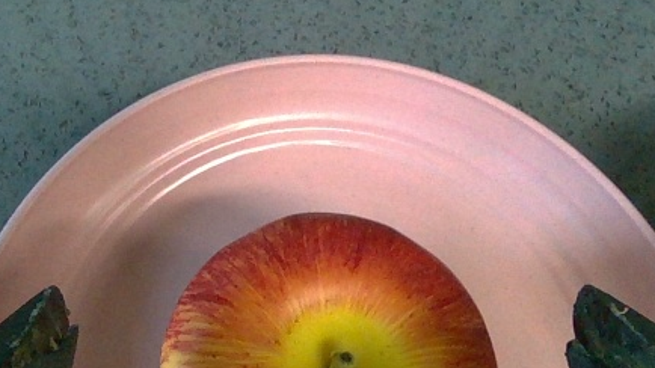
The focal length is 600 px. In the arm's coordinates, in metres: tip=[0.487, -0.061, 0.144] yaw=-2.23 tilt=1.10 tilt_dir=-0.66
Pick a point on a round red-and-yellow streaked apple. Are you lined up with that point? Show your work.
Round red-and-yellow streaked apple: pixel (328, 367)
Spot straight below the gripper: (301, 325)
Error right in the picture ≈ 0.005 m
Error up in the picture ≈ -0.008 m
Picture right, in the arm's axes = (cos(yaw), sin(yaw)) = (cos(-2.23), sin(-2.23)) = (-0.612, -0.790)
Picture up, in the arm's axes = (-sin(yaw), cos(yaw)) = (0.790, -0.612)
Move = error right × picture right + error up × picture up = 0.005 × (-0.612, -0.790) + (-0.008) × (0.790, -0.612) = (-0.009, 0.001) m
Target = tip + move = (0.487, -0.061) + (-0.009, 0.001) = (0.478, -0.060) m
Distance to move = √((-0.009)² + 0.001²) = 0.009 m
Lined up (within 0.02 m)? 0.009 < 0.02, so yes
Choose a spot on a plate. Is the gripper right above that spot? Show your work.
Plate: pixel (242, 145)
Spot straight below the gripper: (301, 325)
Error right in the picture ≈ -0.013 m
Error up in the picture ≈ 0.076 m
Picture right, in the arm's axes = (cos(yaw), sin(yaw)) = (cos(-2.23), sin(-2.23)) = (-0.612, -0.790)
Picture up, in the arm's axes = (-sin(yaw), cos(yaw)) = (0.790, -0.612)
Move = error right × picture right + error up × picture up = -0.013 × (-0.612, -0.790) + 0.076 × (0.790, -0.612) = (0.068, -0.036) m
Target = tip + move = (0.487, -0.061) + (0.068, -0.036) = (0.555, -0.097) m
Distance to move = √(0.068² + (-0.036)²) = 0.077 m
Lined up (within 0.02 m)? 0.077 ≥ 0.02, so no
